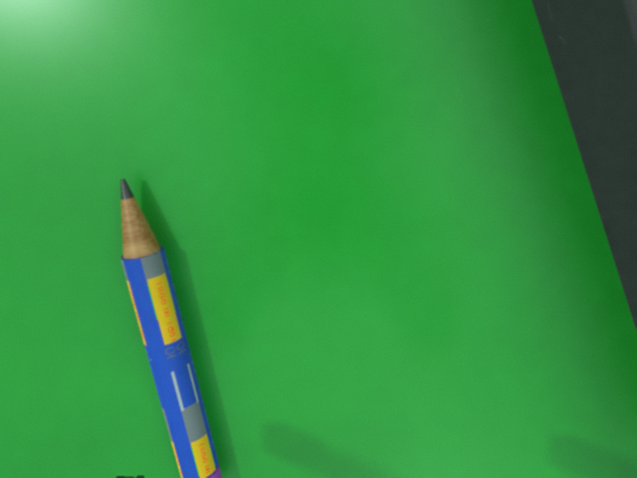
What's the depth to the spot at column 619, row 362? Its depth is about 16.3 cm.
What's the depth to the marker at pixel column 165, row 343? Its depth is about 15.6 cm.
What's the depth to the spot at column 359, row 407? Its depth is about 17.1 cm.
What's the depth to the spot at column 157, row 190? Its depth is about 15.6 cm.
What's the depth to the spot at column 218, row 48? Its depth is about 14.5 cm.
What's the depth to the spot at column 287, row 471? Its depth is about 17.9 cm.
Quick one: depth of the spot at column 154, row 421? 17.6 cm from the camera.
